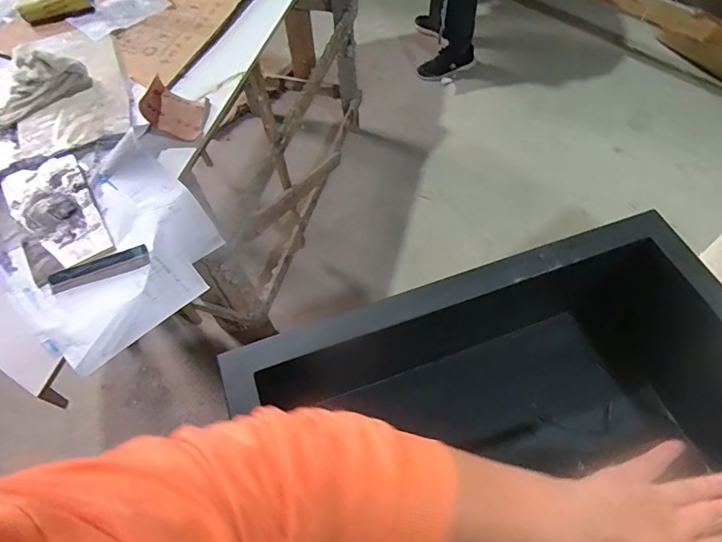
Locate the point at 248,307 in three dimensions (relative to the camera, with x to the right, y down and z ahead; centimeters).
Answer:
(-31.0, 10.2, 126.3)

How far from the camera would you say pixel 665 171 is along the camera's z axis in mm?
1713

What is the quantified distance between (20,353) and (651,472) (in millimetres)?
739

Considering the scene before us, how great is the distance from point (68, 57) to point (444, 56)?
153.9cm

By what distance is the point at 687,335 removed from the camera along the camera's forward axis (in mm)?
558

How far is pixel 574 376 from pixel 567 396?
30 mm

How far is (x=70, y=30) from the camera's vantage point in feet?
3.084

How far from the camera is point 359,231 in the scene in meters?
1.692

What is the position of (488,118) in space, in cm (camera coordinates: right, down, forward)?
(54.0, -64.5, 192.8)

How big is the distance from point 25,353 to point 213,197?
1.049 meters

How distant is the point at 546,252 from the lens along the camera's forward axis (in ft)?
1.628

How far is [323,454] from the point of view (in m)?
0.278

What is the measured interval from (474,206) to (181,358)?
1.143 meters

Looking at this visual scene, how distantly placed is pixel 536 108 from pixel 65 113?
5.882 feet

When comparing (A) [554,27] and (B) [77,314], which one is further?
(A) [554,27]

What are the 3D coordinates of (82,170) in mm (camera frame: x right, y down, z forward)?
(-462, -167, 757)

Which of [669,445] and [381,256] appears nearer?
[669,445]

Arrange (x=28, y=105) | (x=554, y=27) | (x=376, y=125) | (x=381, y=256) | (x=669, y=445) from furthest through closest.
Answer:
(x=554, y=27) > (x=376, y=125) > (x=381, y=256) > (x=28, y=105) > (x=669, y=445)

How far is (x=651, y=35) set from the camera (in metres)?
1.996

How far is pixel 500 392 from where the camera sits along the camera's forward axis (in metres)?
0.568

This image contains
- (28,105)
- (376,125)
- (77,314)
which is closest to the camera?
(77,314)

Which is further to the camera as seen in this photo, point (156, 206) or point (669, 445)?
point (156, 206)

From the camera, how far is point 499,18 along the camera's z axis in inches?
83.15
